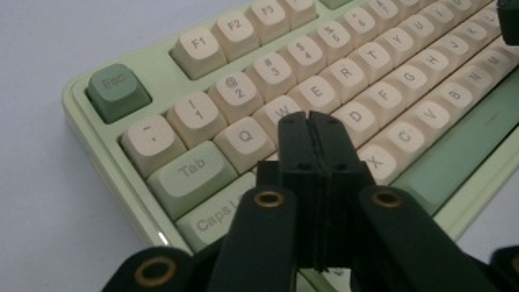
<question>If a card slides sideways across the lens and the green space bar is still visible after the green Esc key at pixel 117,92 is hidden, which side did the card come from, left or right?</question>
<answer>Left</answer>
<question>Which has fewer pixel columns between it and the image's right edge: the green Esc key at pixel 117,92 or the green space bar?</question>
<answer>The green space bar</answer>
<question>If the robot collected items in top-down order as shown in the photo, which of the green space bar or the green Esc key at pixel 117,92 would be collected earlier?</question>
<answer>The green Esc key</answer>
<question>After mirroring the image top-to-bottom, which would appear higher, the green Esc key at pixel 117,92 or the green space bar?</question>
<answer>The green space bar</answer>
